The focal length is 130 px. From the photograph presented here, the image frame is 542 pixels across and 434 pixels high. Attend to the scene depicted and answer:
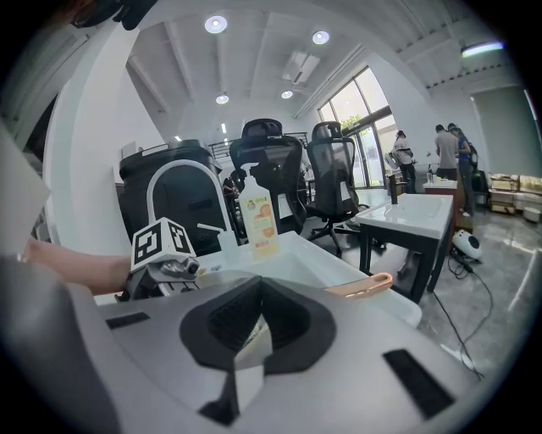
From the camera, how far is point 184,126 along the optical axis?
3589 millimetres

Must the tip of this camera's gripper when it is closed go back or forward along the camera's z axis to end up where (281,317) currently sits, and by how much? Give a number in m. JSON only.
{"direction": "back", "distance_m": 0.028}

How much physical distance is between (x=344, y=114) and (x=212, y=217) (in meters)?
5.86

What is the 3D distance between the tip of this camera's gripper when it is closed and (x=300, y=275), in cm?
28.1

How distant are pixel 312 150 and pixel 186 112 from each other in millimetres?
5291

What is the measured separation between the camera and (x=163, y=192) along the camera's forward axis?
0.50m

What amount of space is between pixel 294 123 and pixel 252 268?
250.85 inches

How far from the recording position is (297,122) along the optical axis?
4.93 meters

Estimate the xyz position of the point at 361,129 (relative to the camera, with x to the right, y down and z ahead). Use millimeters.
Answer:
(3335, -3102, 3408)

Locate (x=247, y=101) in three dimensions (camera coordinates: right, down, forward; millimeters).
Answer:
(-757, -4542, 4002)

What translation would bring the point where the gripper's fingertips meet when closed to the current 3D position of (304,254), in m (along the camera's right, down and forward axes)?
(0.118, 0.060, 0.258)

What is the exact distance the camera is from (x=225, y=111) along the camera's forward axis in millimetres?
3916

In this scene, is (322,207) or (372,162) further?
(372,162)

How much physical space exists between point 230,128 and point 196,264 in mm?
5470

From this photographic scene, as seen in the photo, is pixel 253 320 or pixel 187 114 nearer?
pixel 253 320

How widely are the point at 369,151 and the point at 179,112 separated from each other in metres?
6.97

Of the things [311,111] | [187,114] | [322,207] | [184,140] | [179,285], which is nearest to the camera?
[179,285]

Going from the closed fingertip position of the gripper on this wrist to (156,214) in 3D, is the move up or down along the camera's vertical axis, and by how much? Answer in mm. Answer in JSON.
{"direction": "up", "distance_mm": 66}

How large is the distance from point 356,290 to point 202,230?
63.3 centimetres

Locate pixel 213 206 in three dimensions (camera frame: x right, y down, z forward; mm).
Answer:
(-268, -52, 617)

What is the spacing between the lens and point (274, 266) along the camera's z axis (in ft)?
1.33

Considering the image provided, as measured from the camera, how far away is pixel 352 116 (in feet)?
11.11

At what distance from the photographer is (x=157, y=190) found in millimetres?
491

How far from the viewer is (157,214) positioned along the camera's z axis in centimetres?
49.9

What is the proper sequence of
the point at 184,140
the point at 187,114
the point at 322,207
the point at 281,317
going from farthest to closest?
the point at 187,114 > the point at 322,207 > the point at 184,140 > the point at 281,317

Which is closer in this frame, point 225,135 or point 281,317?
point 281,317

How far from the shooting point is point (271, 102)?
14.126 feet
